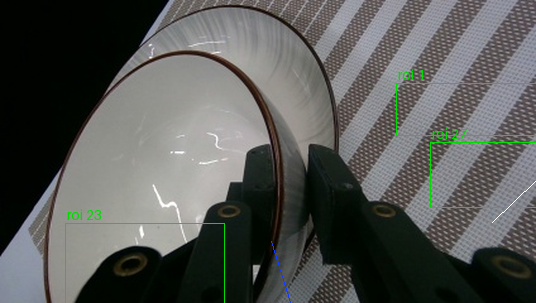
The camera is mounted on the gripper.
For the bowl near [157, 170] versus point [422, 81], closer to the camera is point [422, 81].
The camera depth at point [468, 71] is 0.13 m.
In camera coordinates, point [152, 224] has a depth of 0.18 m.
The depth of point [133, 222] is 0.18 m.
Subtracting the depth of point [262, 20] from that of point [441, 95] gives -0.03 m.
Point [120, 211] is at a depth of 0.18 m.
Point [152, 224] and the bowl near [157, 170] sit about 0.04 m from each other.
